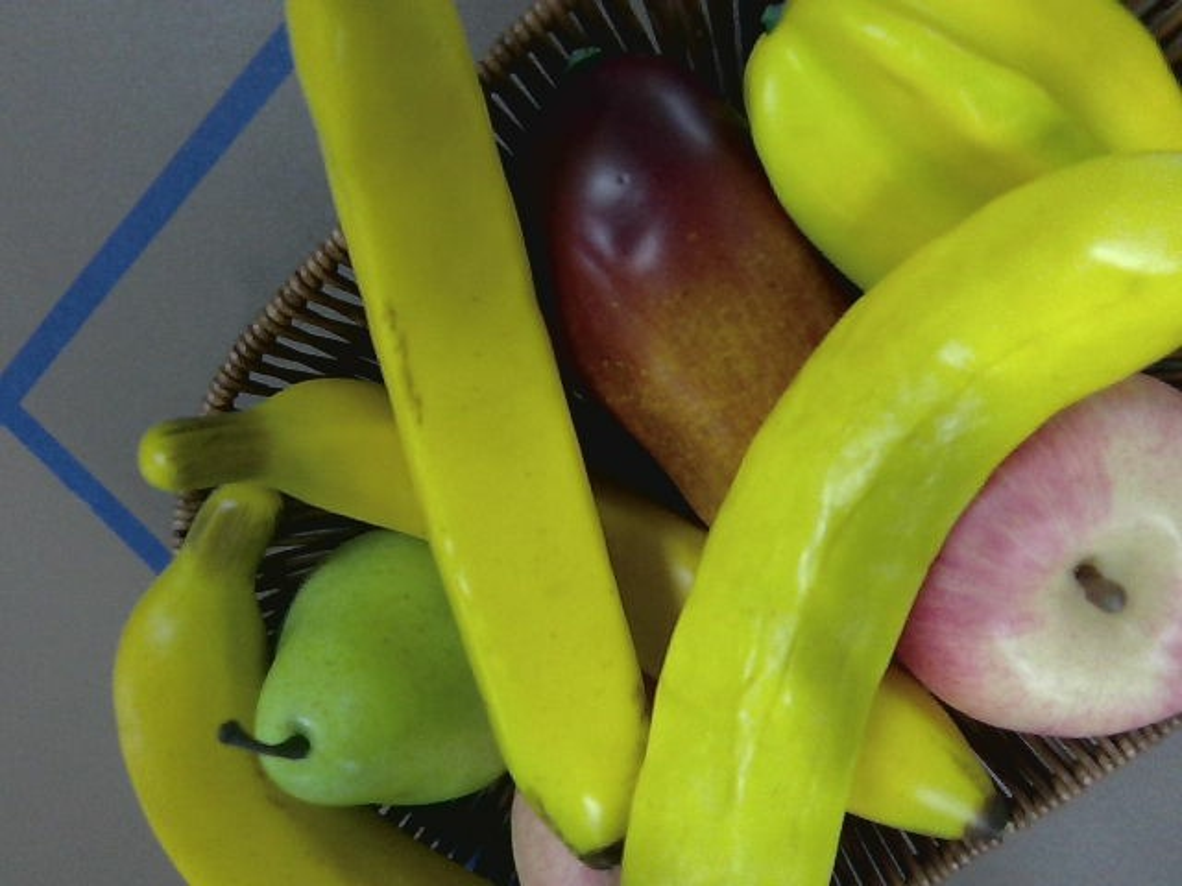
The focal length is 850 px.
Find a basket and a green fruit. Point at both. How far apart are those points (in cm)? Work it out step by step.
Basket: pixel (309, 333), depth: about 22.1 cm
Green fruit: pixel (372, 715), depth: about 18.7 cm
Gap across the image: about 9.2 cm
Depth gap = 22.1 - 18.7 = 3.4 cm
Total distance = sqrt(gap across the image^2 + depth gap^2) = sqrt(9.2^2 + 3.4^2) = 9.8 cm
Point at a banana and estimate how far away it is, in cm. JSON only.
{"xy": [191, 659], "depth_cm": 20.7}
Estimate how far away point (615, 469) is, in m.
0.233
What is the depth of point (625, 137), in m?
0.177
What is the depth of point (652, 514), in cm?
21.2
